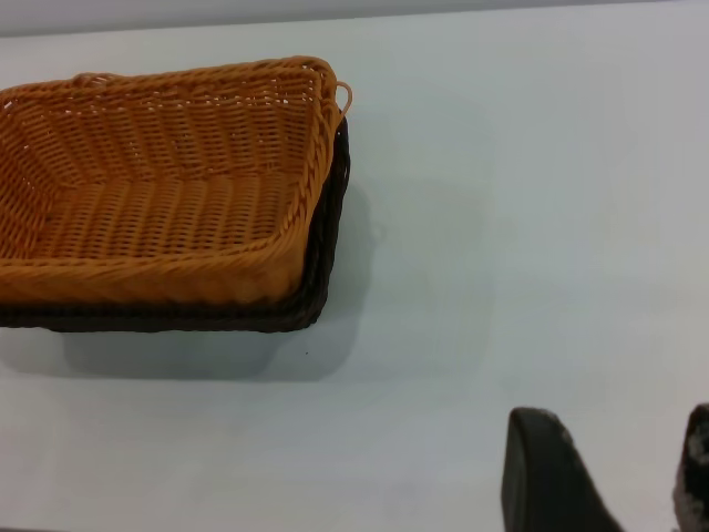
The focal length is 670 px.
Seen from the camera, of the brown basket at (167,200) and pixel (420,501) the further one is the brown basket at (167,200).
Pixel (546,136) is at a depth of 61cm.
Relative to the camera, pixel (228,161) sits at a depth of 60cm.
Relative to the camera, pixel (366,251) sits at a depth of 57cm.
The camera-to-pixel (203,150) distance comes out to 59cm.
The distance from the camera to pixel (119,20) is 78cm.
